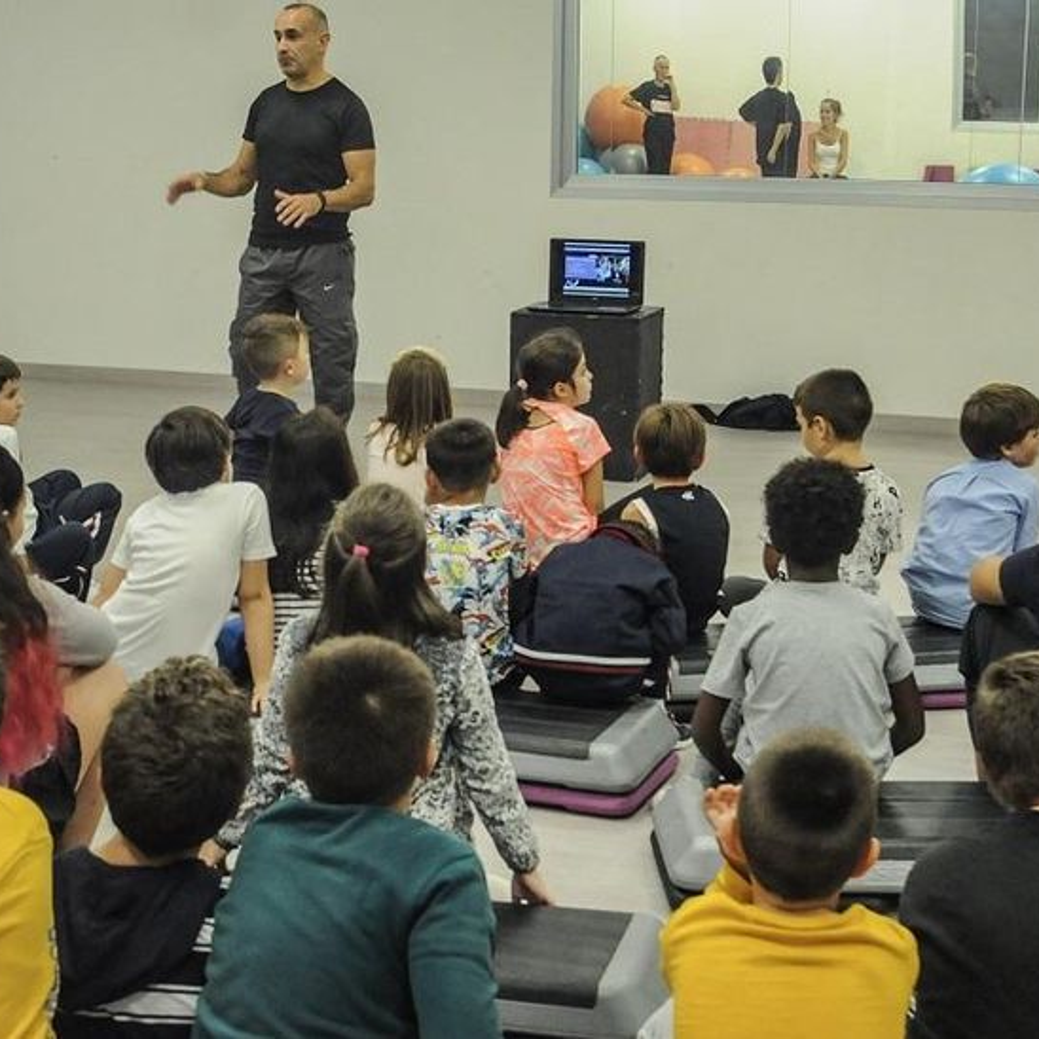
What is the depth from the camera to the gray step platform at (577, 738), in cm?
453.5
